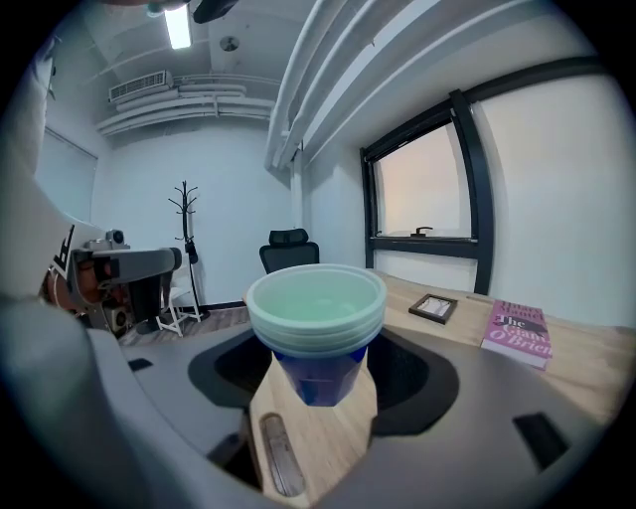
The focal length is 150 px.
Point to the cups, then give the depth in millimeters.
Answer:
(315, 333), 49 millimeters

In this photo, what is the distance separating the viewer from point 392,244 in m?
1.08

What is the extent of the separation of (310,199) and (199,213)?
148.0 cm

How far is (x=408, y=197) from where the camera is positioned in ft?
3.04

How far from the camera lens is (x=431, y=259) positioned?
80.8 cm

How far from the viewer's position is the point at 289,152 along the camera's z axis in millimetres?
1452

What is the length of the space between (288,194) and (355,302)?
7.123 ft

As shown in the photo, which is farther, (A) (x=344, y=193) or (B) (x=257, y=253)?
(B) (x=257, y=253)

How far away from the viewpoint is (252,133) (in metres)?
1.70

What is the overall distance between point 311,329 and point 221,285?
7.590 feet

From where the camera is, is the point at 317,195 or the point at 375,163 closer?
the point at 375,163

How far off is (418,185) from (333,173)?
0.70 meters

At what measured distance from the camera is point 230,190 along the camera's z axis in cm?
173.2

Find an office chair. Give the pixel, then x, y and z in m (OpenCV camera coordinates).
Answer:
(289,250), at (-0.255, -0.012, 1.209)

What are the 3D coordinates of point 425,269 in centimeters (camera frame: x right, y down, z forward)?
(68.1, 12.0, 85.1)

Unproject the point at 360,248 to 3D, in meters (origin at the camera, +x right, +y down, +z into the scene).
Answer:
(0.341, -0.030, 1.265)

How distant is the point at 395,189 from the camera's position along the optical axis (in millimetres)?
1024

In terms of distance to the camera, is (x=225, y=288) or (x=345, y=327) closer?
(x=345, y=327)

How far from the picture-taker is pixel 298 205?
63.28 inches
